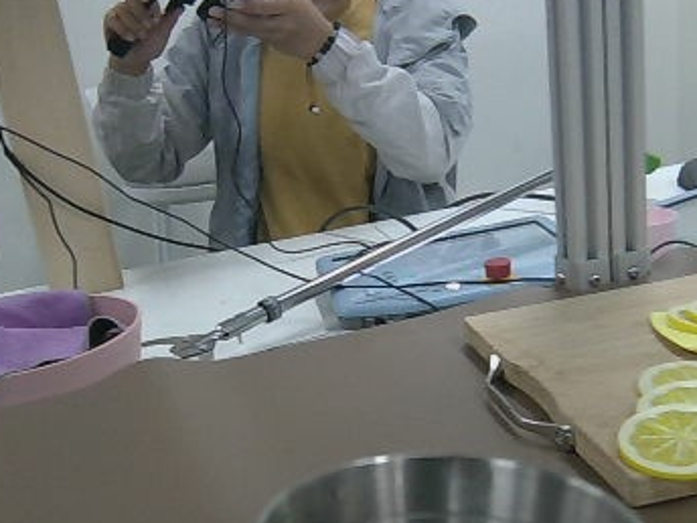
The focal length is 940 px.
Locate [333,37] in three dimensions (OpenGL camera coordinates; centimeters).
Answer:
(-1.9, 28.6, -124.4)

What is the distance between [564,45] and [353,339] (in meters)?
0.250

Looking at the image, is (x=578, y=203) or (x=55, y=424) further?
(x=578, y=203)

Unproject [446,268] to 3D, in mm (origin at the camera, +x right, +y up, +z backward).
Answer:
(110, -8, -1056)

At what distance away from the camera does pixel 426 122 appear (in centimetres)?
131.9

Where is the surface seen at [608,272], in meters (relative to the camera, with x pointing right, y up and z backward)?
(0.194, -0.008, -0.703)

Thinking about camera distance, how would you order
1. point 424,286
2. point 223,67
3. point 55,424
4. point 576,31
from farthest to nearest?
point 223,67, point 424,286, point 576,31, point 55,424

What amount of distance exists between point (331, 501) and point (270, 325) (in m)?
0.886

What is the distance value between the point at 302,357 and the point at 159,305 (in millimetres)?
527

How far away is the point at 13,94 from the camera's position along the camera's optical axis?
1161 mm

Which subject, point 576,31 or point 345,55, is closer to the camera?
point 576,31

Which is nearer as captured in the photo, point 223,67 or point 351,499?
point 351,499

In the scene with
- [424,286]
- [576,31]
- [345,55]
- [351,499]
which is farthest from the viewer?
[345,55]

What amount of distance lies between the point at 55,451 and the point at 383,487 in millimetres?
480

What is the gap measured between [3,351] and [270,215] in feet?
2.468

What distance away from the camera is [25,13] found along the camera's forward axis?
1.146m

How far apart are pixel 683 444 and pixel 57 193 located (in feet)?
3.063

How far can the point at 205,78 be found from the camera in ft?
4.814

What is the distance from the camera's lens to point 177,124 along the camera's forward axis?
4.825ft

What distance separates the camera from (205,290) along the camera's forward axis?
3.867 feet

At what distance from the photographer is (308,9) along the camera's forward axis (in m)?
1.226

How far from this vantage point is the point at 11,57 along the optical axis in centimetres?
115.3

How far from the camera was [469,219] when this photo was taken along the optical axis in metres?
1.145
